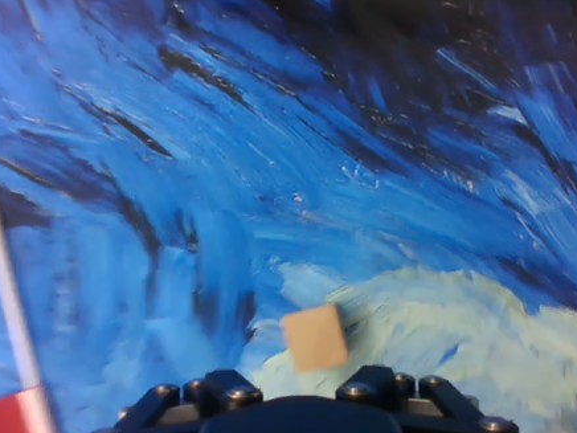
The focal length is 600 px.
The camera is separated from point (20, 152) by 35.5cm.
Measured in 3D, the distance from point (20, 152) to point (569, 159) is 31.2cm.
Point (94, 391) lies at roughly 34.4cm from the camera.
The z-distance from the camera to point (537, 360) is 32.2cm.
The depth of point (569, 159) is 32.5cm.
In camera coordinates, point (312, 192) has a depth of 33.7cm.
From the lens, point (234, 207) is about 34.1cm away.
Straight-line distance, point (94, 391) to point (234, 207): 13.0cm.
